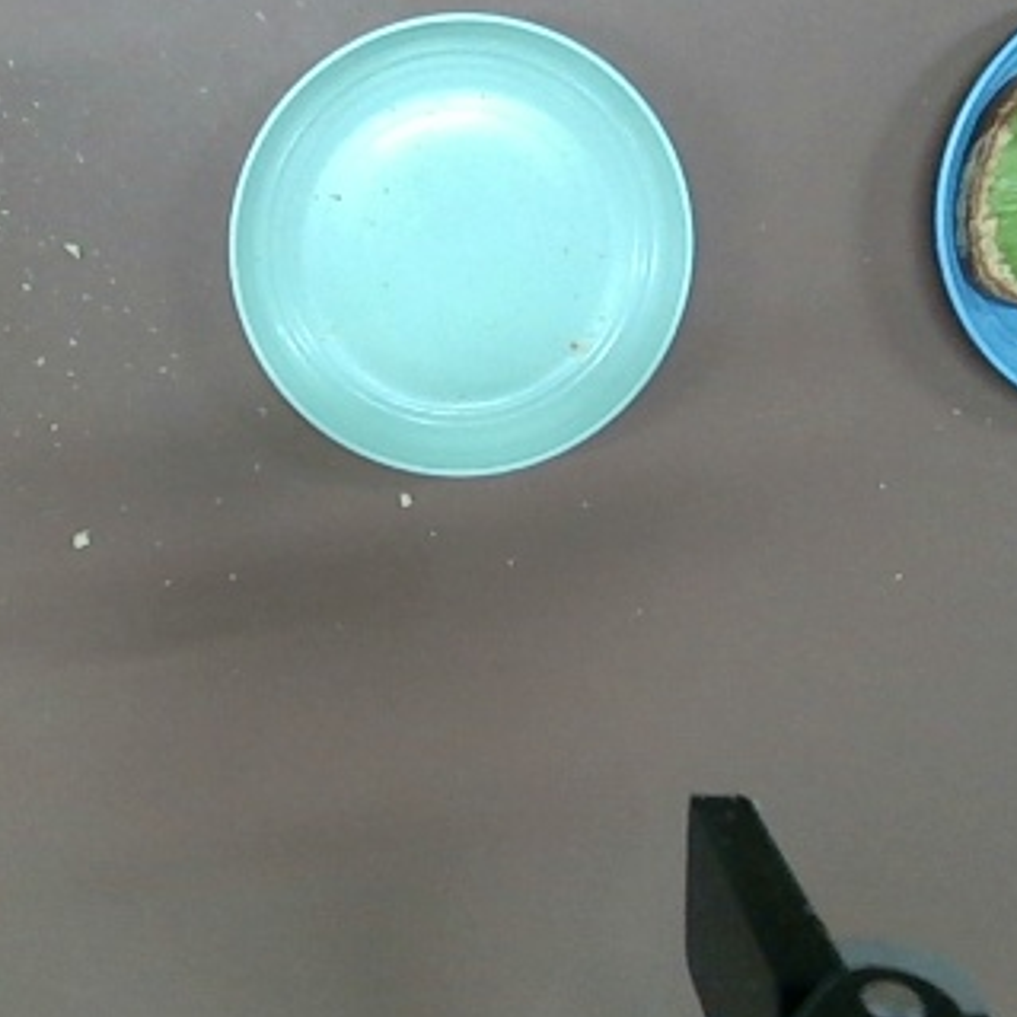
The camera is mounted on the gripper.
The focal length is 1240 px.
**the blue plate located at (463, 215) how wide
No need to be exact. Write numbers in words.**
Twenty centimetres

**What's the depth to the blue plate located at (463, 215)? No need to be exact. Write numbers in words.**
Fifty-four centimetres

